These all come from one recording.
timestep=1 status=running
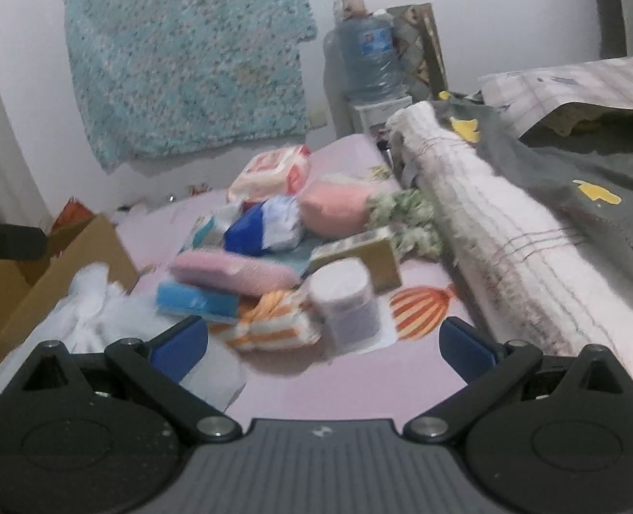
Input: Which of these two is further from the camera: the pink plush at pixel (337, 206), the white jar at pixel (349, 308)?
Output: The more distant is the pink plush.
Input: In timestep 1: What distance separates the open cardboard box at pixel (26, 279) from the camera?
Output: Roughly 0.527 metres from the viewpoint.
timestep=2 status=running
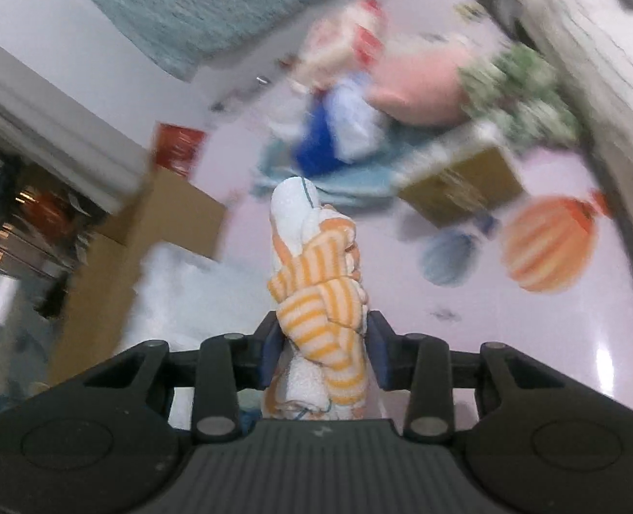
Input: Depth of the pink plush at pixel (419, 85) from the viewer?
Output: Its depth is about 0.228 metres.
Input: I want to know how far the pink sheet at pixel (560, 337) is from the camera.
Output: Maybe 0.161 metres.
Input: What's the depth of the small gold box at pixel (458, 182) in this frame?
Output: About 0.205 metres from the camera.
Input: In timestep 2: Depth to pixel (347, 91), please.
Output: About 0.312 metres.
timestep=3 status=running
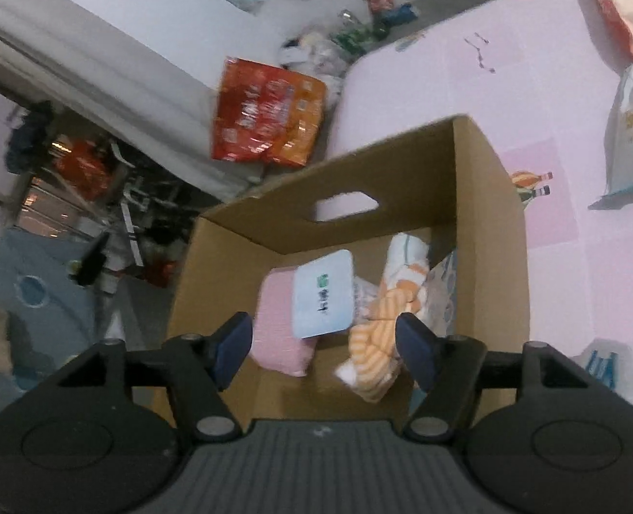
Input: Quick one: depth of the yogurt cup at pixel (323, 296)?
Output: That's 0.271 metres.
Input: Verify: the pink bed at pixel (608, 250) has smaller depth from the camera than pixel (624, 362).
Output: No
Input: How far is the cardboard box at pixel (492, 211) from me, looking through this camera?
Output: It's roughly 0.168 metres from the lens.
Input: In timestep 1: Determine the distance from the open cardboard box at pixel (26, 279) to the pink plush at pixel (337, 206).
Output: 0.593 metres or so.
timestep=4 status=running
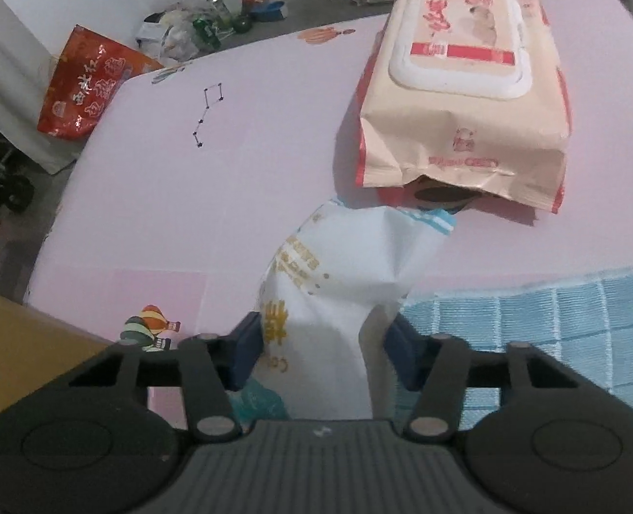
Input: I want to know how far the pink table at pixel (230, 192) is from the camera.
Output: Roughly 0.244 metres.
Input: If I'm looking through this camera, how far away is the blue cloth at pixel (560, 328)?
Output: Looks like 0.142 metres.
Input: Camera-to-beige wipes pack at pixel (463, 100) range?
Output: About 0.153 metres.
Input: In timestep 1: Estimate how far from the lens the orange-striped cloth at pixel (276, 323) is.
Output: Depth: 0.280 metres.
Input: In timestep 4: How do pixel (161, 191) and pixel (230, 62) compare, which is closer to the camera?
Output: Closer: pixel (161, 191)
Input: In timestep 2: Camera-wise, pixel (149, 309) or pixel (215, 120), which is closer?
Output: Pixel (149, 309) is closer to the camera.
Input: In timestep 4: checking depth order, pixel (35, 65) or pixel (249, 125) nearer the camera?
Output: Pixel (249, 125) is the nearer one.
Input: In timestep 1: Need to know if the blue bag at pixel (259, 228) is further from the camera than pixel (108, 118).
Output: No
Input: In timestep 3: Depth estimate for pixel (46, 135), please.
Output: Depth: 1.775 metres.
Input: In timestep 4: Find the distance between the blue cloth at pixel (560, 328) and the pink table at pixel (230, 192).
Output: The distance is about 0.216 metres.
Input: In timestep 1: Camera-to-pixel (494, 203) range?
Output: I'd estimate 0.311 metres.
